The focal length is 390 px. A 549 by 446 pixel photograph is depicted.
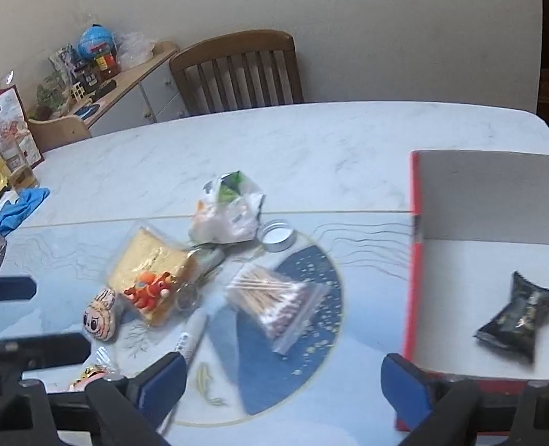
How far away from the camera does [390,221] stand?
414mm

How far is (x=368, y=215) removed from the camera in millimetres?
428

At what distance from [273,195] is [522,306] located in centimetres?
32.6

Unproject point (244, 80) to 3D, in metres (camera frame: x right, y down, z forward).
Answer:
(-0.107, -0.506, 1.304)

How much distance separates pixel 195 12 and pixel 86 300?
112.7cm

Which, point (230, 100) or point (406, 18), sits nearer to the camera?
point (406, 18)

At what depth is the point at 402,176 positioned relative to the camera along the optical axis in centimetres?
46.7

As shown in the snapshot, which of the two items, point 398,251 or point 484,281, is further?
point 398,251

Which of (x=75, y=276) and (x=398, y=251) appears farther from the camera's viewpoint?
(x=75, y=276)

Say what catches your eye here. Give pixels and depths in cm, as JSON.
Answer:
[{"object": "worktop", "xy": [294, 148], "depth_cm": 57.5}]

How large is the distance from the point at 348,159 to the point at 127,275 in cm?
32.2

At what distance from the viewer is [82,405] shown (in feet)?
0.239

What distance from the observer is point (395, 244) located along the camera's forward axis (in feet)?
1.271

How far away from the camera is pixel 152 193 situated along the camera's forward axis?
0.583 m

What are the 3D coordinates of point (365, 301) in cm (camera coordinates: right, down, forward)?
(8.4, 7.1, 34.3)

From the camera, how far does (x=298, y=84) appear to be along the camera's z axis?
1221 mm

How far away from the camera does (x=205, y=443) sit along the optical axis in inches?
10.72

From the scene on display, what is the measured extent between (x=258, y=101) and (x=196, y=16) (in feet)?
1.264
